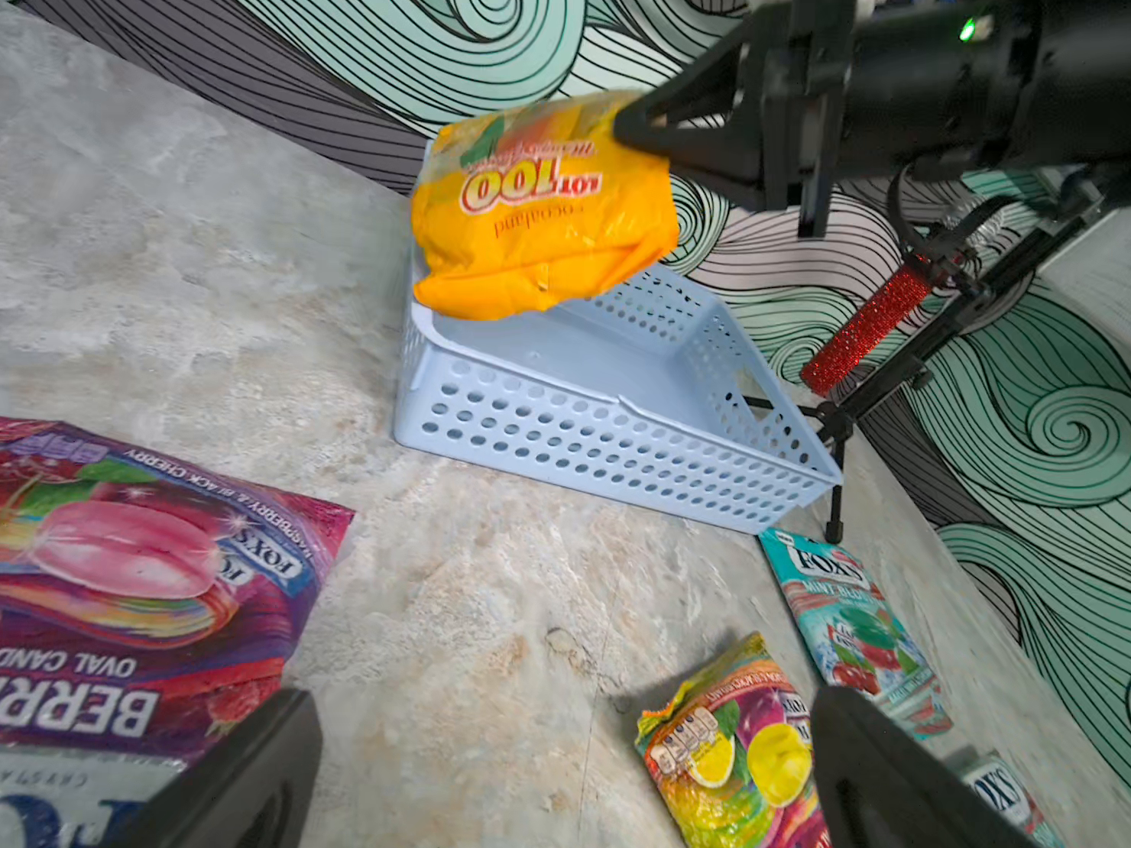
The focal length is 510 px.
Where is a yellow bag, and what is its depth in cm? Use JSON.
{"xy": [543, 210], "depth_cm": 25.9}
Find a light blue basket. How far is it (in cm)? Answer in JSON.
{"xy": [594, 395], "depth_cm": 30.1}
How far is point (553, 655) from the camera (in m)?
0.27
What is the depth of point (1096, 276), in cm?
63.6
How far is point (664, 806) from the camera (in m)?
0.25
